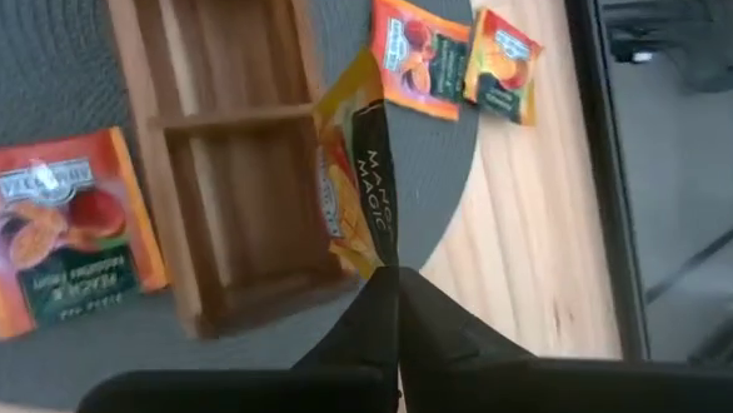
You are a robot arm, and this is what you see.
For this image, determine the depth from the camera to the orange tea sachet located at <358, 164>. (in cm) 11.6
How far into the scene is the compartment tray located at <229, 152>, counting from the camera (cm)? 20.4
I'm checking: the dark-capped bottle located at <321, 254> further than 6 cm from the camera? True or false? Not visible.
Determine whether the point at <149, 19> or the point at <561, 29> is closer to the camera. point at <149, 19>
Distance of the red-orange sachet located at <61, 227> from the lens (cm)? 16.9
